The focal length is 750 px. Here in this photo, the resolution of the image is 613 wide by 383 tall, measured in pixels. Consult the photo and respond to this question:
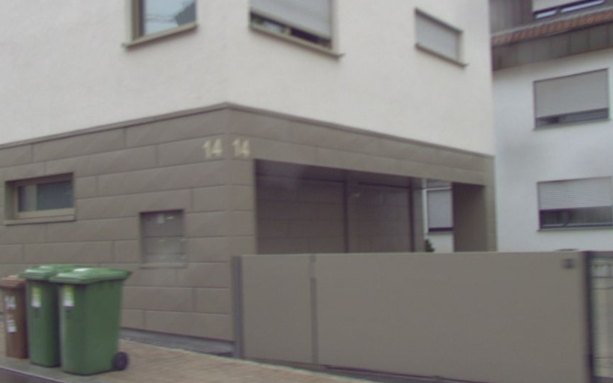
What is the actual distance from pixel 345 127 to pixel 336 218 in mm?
3114

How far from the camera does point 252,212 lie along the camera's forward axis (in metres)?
9.10

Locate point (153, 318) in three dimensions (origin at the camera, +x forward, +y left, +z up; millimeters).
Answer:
(9423, 1974, -1579)

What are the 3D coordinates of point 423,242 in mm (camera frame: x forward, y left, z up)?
(16560, -2516, -1081)

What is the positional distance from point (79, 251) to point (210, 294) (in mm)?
2552

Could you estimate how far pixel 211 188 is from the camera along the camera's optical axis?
351 inches

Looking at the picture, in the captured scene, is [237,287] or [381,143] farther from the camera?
[381,143]

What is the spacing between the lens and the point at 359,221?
14.3 meters

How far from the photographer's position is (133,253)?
9657 mm

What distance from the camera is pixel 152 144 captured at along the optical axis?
31.3 ft

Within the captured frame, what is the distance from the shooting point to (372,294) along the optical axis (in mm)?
7646

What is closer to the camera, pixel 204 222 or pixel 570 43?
pixel 204 222

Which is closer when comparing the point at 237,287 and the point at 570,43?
the point at 237,287

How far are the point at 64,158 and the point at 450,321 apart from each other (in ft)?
20.2

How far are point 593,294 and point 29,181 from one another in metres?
8.08

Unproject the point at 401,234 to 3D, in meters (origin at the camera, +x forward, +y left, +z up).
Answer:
(15.87, -1.95, -0.88)

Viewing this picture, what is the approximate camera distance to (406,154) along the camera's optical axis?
12.5 m

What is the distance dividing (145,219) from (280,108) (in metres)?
2.25

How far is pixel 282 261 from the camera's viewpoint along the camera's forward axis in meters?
8.29

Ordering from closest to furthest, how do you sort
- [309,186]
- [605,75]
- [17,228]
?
[17,228], [309,186], [605,75]

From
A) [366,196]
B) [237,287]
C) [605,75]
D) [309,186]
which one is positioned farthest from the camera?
[605,75]

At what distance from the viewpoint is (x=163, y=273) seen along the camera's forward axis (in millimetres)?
9341

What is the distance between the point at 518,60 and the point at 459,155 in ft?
29.0
